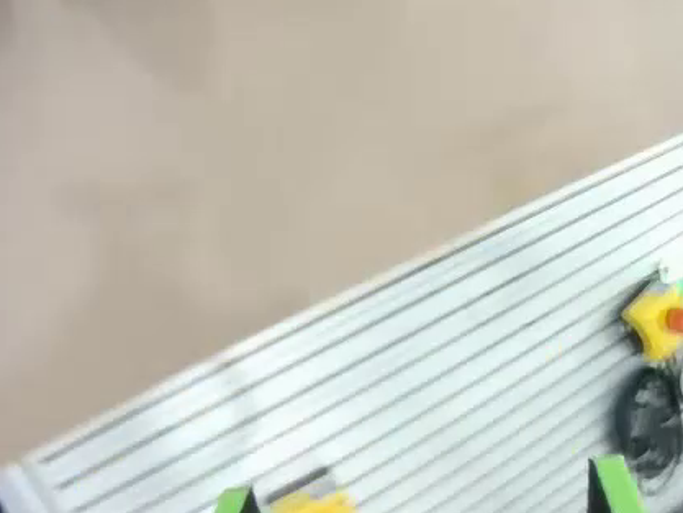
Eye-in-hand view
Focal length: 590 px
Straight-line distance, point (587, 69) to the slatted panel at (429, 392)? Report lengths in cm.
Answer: About 37.4cm
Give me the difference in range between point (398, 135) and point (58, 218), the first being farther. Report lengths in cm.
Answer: About 7.4cm
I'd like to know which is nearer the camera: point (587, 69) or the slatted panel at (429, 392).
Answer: Point (587, 69)
